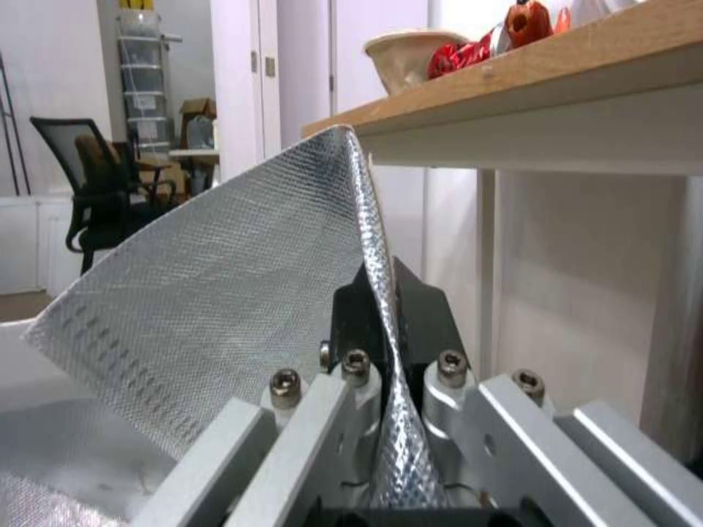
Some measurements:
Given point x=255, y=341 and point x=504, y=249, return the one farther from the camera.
point x=504, y=249
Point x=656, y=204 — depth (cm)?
around 73.9 centimeters
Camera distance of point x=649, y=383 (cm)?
around 78.2 centimeters
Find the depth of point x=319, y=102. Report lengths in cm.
around 125.2 centimeters
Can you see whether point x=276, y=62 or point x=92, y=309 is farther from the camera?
point x=276, y=62
